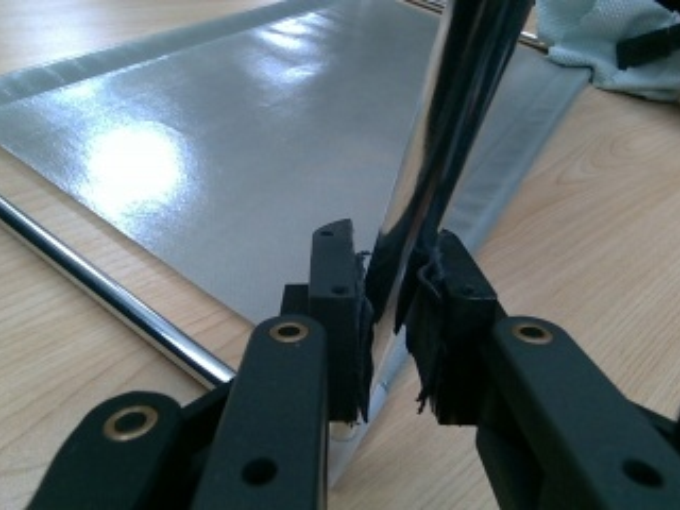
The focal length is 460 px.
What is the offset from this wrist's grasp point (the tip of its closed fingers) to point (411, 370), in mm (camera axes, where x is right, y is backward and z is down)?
(18, -60, 36)

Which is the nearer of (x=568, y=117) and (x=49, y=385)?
(x=49, y=385)

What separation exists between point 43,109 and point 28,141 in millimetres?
32

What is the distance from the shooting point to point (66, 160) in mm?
226

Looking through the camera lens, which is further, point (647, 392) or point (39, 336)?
point (647, 392)

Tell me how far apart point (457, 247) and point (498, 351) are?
0.093 feet

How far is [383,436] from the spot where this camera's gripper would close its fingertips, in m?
0.067

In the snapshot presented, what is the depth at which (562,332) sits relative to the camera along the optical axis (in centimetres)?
7.5

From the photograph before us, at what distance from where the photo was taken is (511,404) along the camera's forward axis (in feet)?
0.218

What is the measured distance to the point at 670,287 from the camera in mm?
233

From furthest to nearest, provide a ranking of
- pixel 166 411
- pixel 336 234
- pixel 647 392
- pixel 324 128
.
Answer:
pixel 324 128 > pixel 647 392 > pixel 336 234 > pixel 166 411

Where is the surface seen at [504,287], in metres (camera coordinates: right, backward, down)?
(0.076, -0.213, 0.015)

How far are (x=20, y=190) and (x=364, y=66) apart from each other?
25.8 centimetres

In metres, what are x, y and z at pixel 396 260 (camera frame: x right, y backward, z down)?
(0.011, -0.091, 0.001)

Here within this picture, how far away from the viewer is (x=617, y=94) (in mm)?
417

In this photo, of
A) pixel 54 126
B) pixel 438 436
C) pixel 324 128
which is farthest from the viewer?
pixel 324 128

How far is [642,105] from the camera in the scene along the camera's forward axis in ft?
1.338

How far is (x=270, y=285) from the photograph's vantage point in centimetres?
19.2

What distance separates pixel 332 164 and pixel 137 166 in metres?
0.104

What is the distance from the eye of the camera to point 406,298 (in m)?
0.096

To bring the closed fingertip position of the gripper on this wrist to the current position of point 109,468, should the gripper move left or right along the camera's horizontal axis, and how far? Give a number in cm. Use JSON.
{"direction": "left", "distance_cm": 3.5}

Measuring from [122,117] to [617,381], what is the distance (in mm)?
279

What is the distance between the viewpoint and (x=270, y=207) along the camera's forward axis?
0.227m

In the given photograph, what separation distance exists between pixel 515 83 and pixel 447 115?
36.4cm

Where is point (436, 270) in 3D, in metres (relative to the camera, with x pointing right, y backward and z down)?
(0.018, -0.088, 0.003)

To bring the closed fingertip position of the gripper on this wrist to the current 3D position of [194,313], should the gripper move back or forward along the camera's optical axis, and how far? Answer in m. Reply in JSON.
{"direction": "forward", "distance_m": 0.062}
